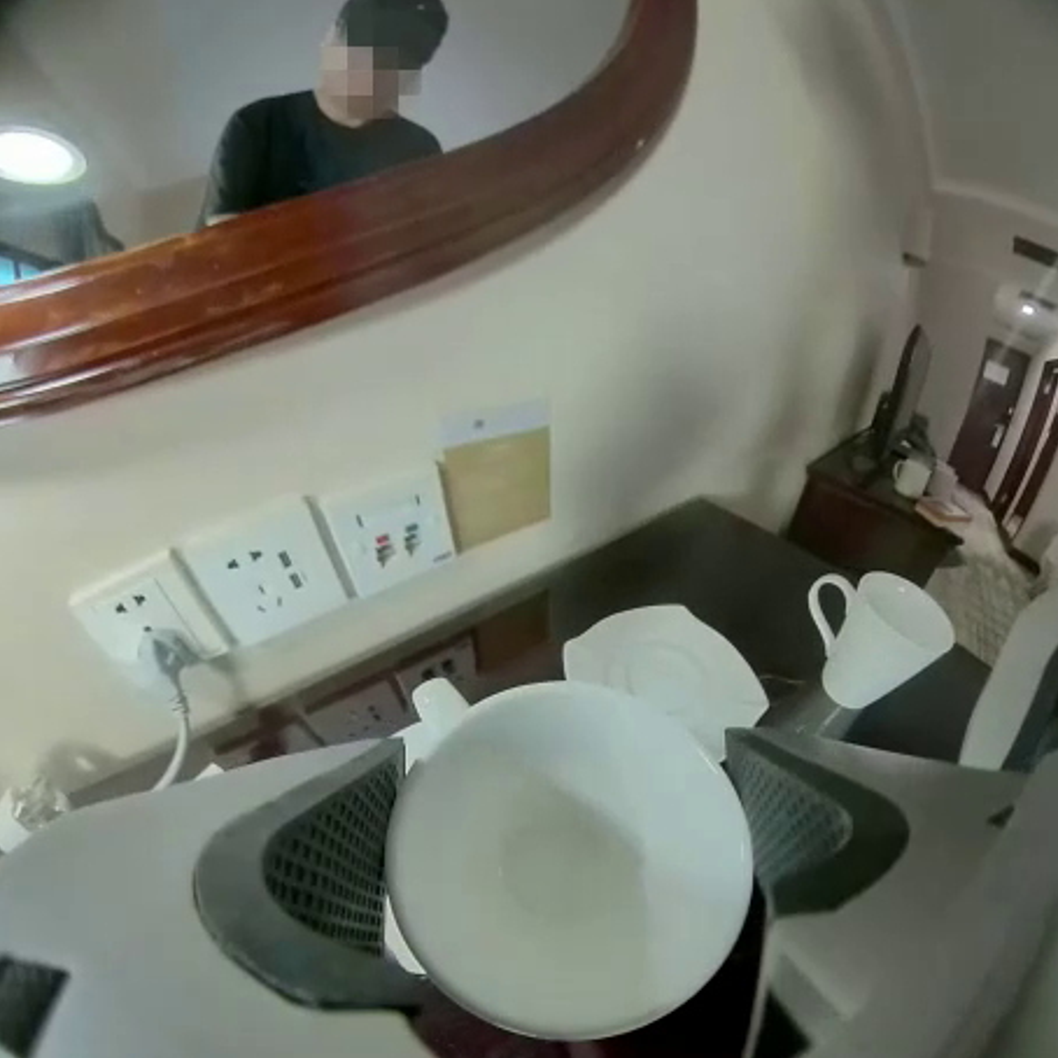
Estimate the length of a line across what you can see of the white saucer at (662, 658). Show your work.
Actual size ≈ 14.6 cm
Edges: (595, 627), (759, 716)
Size in pixels = √((759 - 595)² + (716 - 627)²) = 187 px
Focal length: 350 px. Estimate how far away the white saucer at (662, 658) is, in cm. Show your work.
Depth = focal length · actual size / size in pixels = 350 · 14.6 / 187 = 27.3 cm
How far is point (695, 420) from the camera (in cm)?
43.6
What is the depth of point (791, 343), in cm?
51.8
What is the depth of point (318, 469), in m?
0.196
